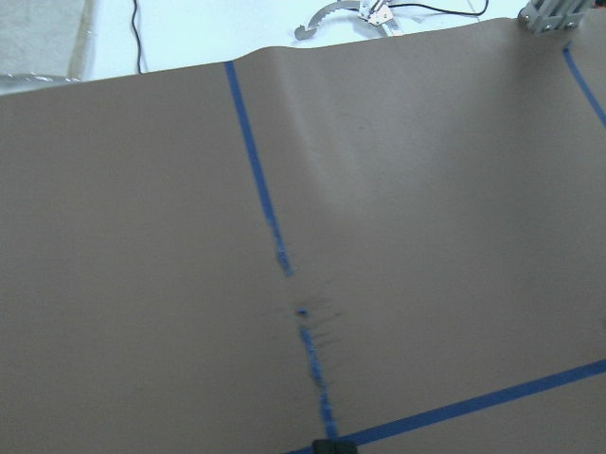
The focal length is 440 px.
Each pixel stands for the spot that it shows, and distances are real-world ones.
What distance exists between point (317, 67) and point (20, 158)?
0.324m

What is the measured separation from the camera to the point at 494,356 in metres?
0.389

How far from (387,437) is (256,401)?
0.365 feet

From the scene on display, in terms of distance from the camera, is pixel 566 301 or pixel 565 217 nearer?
pixel 566 301

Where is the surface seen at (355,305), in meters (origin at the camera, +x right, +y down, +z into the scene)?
(0.047, 0.069, 0.399)

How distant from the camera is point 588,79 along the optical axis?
20.39 inches

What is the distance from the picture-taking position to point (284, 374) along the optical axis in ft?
1.225

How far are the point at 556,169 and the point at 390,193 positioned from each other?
0.184m

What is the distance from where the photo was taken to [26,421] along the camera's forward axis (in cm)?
35.0

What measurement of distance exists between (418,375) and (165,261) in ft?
0.809

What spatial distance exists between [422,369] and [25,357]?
0.337 m

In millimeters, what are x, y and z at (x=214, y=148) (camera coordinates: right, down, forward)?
(-91, -84, 453)

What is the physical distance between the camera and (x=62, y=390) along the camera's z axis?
0.360 meters

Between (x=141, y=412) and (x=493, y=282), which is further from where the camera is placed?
(x=493, y=282)

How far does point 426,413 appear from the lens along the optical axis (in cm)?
36.7

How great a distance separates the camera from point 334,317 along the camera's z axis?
394mm

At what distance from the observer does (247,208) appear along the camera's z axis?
0.430 meters

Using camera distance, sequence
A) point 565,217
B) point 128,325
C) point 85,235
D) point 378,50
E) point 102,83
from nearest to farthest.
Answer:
point 128,325 < point 85,235 < point 565,217 < point 102,83 < point 378,50

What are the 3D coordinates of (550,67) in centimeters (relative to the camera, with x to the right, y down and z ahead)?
(29.4, -19.3, 52.1)

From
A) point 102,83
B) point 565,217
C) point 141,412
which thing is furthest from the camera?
point 102,83

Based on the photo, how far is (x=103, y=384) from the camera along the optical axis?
0.363m

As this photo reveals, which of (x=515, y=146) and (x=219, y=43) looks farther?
(x=219, y=43)

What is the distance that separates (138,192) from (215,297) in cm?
13.1
